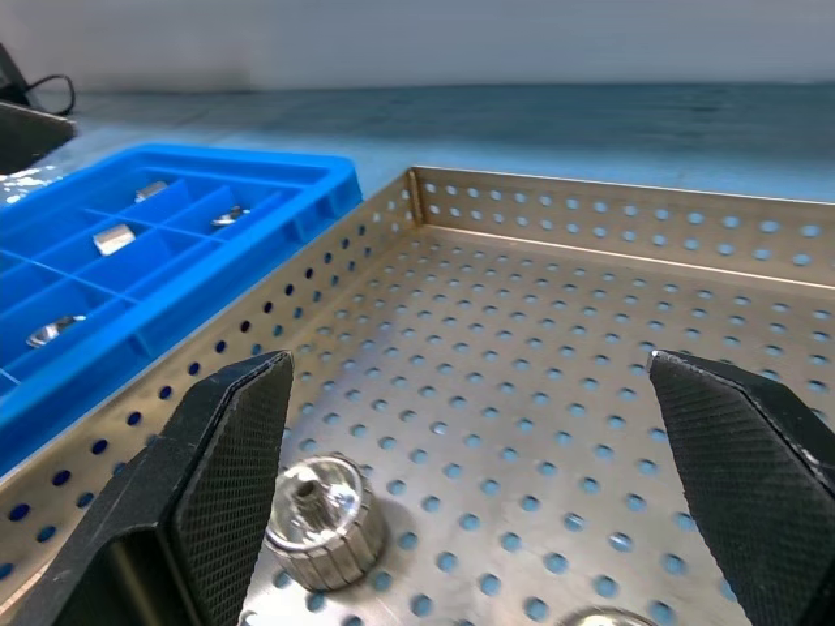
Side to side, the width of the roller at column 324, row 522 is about 34 millimetres.
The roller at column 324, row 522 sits 157 millimetres from the camera.
